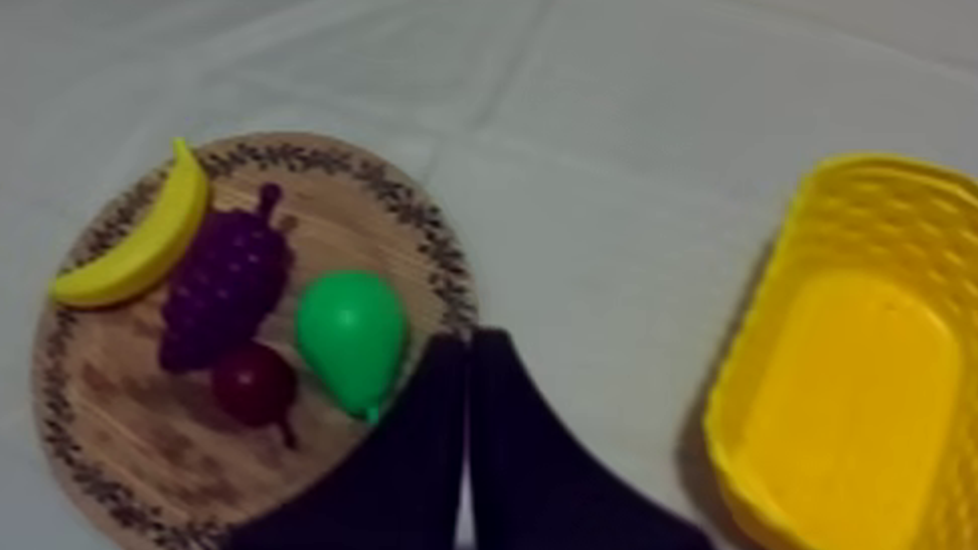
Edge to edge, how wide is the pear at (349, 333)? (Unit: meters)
about 0.061 m
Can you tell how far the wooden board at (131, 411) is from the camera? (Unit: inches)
about 17.6 in
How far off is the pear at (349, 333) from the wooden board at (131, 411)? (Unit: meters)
about 0.171 m
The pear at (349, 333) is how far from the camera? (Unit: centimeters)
about 41.3 cm
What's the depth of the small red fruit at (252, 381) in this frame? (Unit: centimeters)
about 41.3 cm
